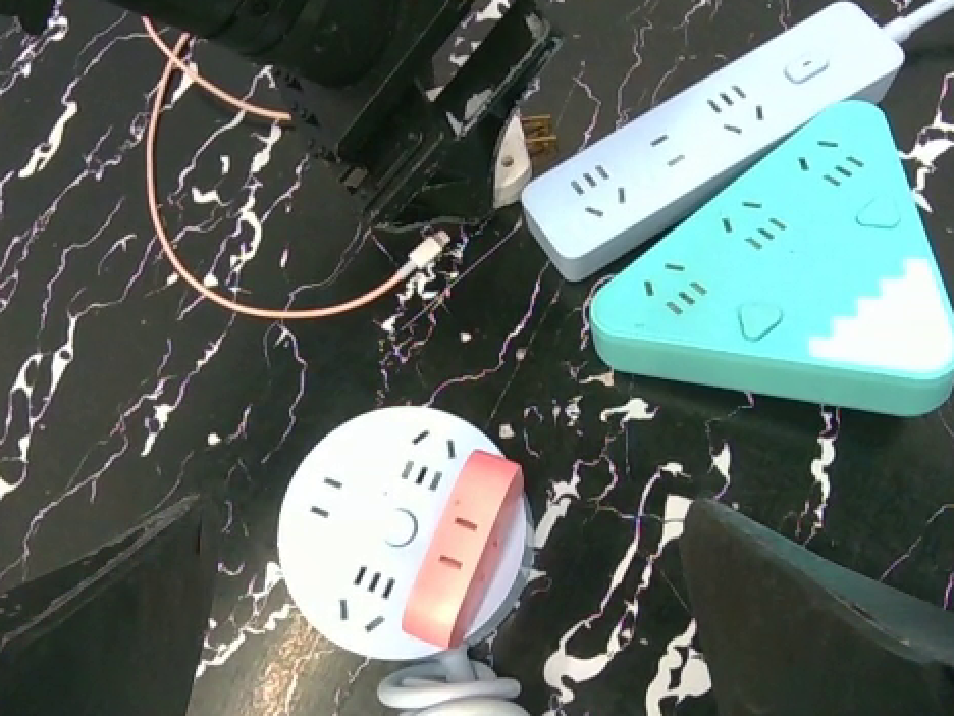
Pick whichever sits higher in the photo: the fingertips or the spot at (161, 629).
The fingertips.
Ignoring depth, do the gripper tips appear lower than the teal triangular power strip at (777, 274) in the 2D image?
Yes.
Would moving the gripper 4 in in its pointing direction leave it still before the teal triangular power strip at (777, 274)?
Yes.
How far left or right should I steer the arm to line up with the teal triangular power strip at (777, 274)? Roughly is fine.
Right by 5 in.
